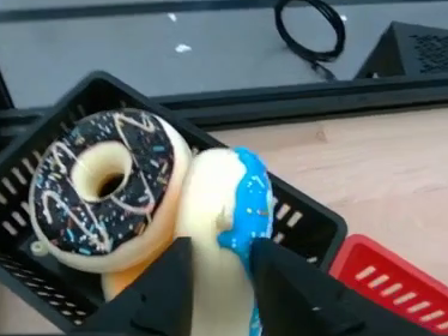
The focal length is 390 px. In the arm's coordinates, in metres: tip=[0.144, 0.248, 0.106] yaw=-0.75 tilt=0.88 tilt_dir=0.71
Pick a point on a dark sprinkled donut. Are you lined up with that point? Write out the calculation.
Dark sprinkled donut: at (102, 191)
Where the gripper would land if lowered straight down: (219, 253)
Gap right in the picture ≈ -0.043 m
Gap up in the picture ≈ 0.053 m
Picture right, in the arm's axes = (cos(yaw), sin(yaw)) = (cos(-0.75), sin(-0.75)) = (0.732, -0.682)
Picture up, in the arm's axes = (-sin(yaw), cos(yaw)) = (0.682, 0.732)
Move = gap right · picture right + gap up · picture up = -0.043 · (0.732, -0.682) + 0.053 · (0.682, 0.732) = (0.005, 0.068) m
Goal = tip + move = (0.144, 0.248) + (0.005, 0.068) = (0.149, 0.316) m
Distance to move = √(0.005² + 0.068²) = 0.068 m
Lined up (within 0.02 m)? 0.068 ≥ 0.02, so no
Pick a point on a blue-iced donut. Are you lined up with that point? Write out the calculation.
Blue-iced donut: at (231, 251)
Where the gripper would land if lowered straight down: (219, 253)
Gap right in the picture ≈ 0.004 m
Gap up in the picture ≈ 0.001 m
Picture right, in the arm's axes = (cos(yaw), sin(yaw)) = (cos(-0.75), sin(-0.75)) = (0.732, -0.682)
Picture up, in the arm's axes = (-sin(yaw), cos(yaw)) = (0.682, 0.732)
Move = gap right · picture right + gap up · picture up = 0.004 · (0.732, -0.682) + 0.001 · (0.682, 0.732) = (0.004, -0.002) m
Goal = tip + move = (0.144, 0.248) + (0.004, -0.002) = (0.148, 0.246) m
Distance to move = √(0.004² + (-0.002)²) = 0.004 m
Lined up (within 0.02 m)? 0.004 < 0.02, so yes
